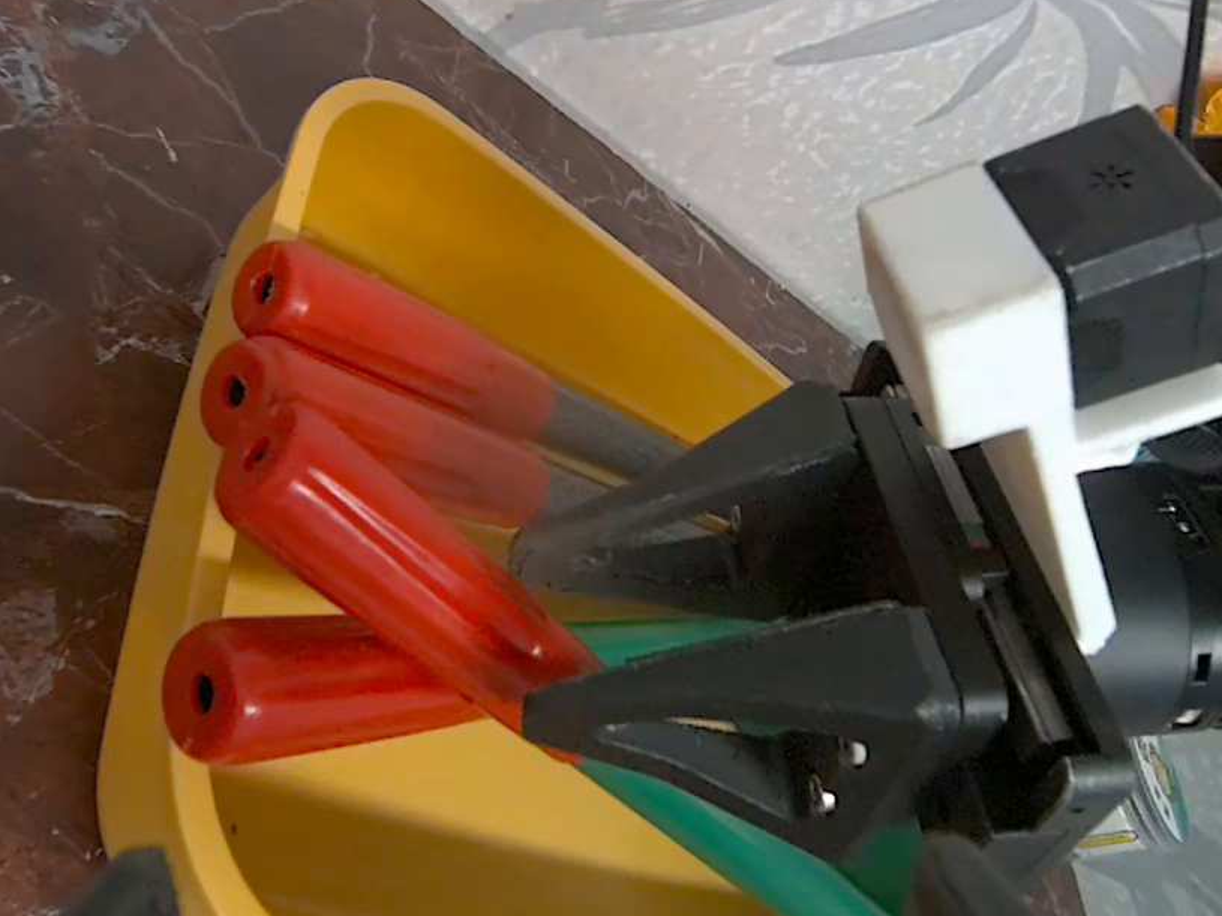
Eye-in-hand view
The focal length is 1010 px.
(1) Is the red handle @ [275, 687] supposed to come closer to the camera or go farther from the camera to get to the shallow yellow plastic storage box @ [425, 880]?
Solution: farther
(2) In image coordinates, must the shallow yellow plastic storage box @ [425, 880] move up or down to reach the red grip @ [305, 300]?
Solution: up
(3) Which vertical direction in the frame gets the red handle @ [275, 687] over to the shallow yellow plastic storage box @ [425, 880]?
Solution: down
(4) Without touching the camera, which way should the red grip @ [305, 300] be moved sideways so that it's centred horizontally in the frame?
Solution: right
